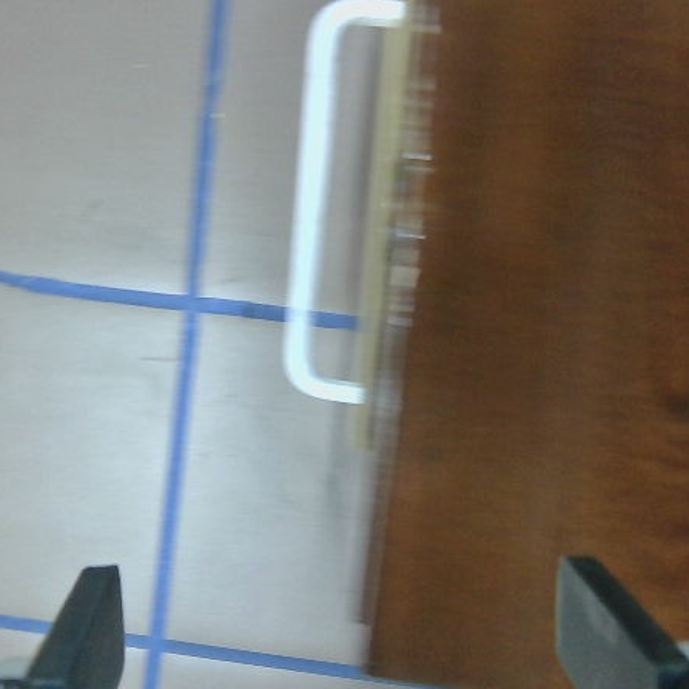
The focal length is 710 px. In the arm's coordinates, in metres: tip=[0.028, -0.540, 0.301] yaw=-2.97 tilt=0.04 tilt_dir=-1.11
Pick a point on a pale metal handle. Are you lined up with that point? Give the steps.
Pale metal handle: at (352, 11)
Spot straight below the gripper: (307, 375)
Error right in the picture ≈ 0.032 m
Error up in the picture ≈ 0.227 m
Picture right, in the arm's axes = (cos(yaw), sin(yaw)) = (cos(-2.97), sin(-2.97)) = (-0.985, -0.171)
Picture up, in the arm's axes = (-sin(yaw), cos(yaw)) = (0.171, -0.985)
Move = error right × picture right + error up × picture up = 0.032 × (-0.985, -0.171) + 0.227 × (0.171, -0.985) = (0.007, -0.229) m
Goal = tip + move = (0.028, -0.540) + (0.007, -0.229) = (0.035, -0.769) m
Length of the move = √(0.007² + (-0.229)²) = 0.229 m
Lined up (within 0.02 m)? 0.229 ≥ 0.02, so no
